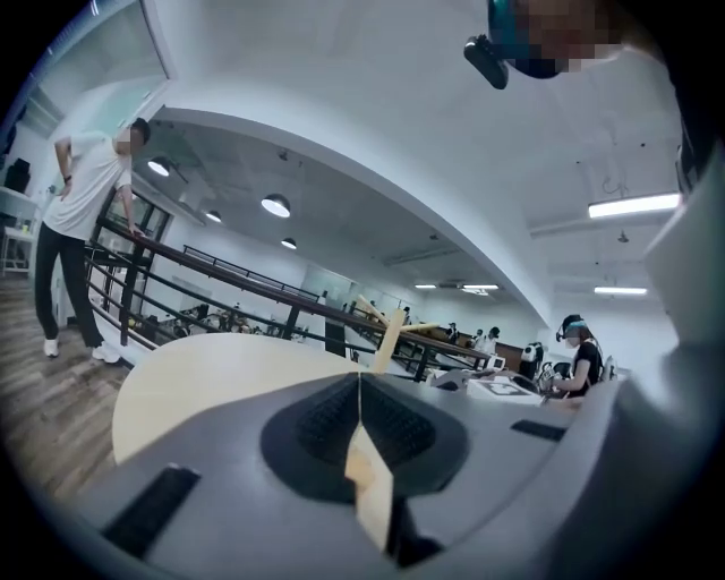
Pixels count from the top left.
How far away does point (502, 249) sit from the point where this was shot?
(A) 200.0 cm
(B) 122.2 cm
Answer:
(A) 200.0 cm
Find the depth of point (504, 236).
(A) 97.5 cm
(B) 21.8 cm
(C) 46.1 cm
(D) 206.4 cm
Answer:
(D) 206.4 cm
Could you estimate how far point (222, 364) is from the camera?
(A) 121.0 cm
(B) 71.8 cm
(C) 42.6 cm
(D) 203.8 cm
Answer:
(C) 42.6 cm
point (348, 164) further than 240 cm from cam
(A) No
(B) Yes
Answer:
(A) No
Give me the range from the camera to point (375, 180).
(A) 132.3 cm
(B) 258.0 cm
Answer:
(A) 132.3 cm
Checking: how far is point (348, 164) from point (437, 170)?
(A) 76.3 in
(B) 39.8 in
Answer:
(B) 39.8 in
